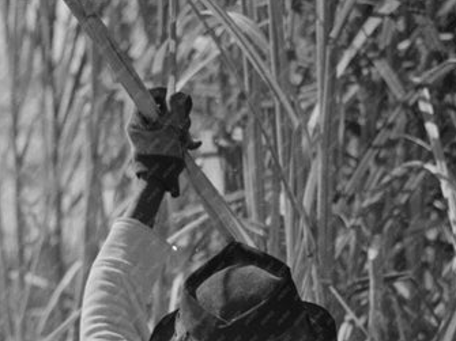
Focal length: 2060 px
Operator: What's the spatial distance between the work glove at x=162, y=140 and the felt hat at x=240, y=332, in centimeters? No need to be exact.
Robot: approx 46 cm
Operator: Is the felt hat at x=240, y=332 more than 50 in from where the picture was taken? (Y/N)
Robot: Y.
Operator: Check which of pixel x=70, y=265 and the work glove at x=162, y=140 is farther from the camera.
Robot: It would be pixel x=70, y=265.
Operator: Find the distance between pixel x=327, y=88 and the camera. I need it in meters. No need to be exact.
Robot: The depth is 4.00 m.
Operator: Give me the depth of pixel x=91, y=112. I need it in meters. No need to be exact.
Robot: 4.47 m, roughly.
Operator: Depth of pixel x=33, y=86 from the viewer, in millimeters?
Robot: Its depth is about 4578 mm.
